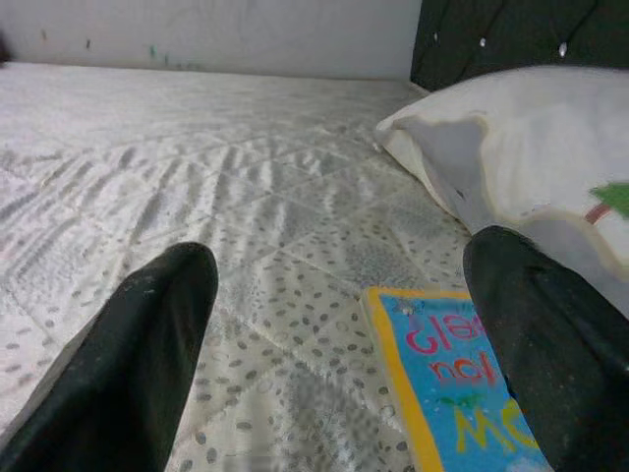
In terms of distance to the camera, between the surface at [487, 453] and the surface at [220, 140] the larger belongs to the surface at [220, 140].
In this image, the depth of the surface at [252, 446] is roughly 8.7 inches.
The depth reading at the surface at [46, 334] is 11.0 inches.
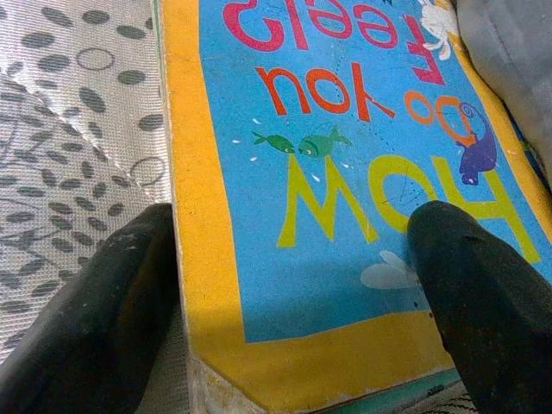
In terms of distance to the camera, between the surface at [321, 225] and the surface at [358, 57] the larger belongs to the surface at [358, 57].
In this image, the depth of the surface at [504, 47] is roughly 5.9 inches.
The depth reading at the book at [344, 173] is 4.3 inches.
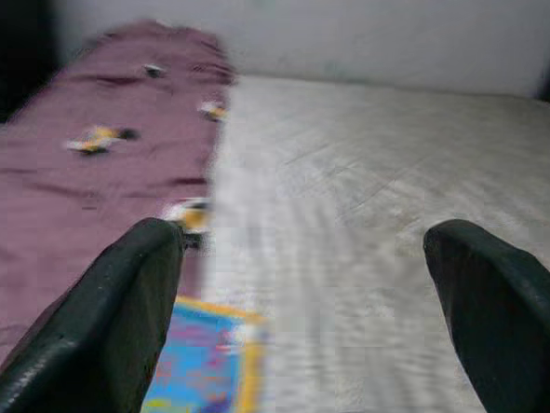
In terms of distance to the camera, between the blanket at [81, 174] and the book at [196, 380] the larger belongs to the blanket.
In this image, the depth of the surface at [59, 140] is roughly 30.0 inches.
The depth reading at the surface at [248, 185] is 28.2 inches.
